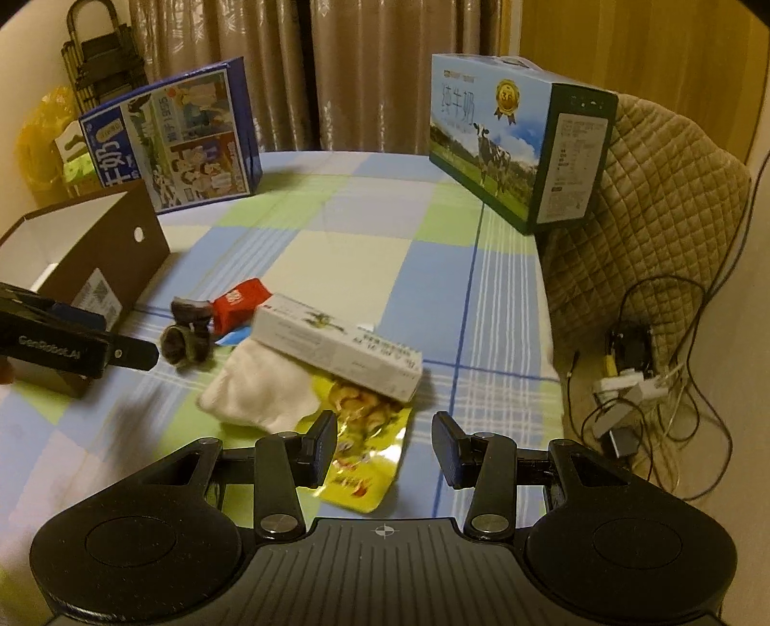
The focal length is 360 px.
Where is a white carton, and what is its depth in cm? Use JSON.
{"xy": [289, 327], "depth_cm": 24.7}
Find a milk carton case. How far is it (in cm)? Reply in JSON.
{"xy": [522, 136], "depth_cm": 35.4}
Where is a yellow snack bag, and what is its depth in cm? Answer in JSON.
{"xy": [373, 422], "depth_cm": 25.2}
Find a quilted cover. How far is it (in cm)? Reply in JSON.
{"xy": [674, 194], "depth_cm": 44.9}
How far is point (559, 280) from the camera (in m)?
0.624
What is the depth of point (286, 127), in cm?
143.9
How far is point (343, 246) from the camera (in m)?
0.419
